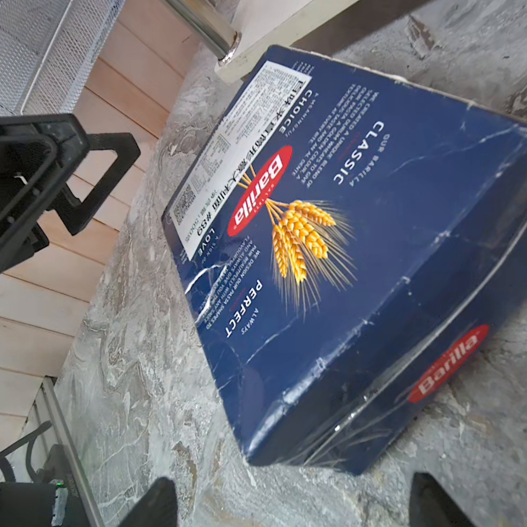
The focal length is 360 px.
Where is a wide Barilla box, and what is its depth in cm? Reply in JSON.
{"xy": [364, 233], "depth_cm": 12.7}
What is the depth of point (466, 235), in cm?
10.8
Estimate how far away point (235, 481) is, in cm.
22.8
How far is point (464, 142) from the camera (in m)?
0.11
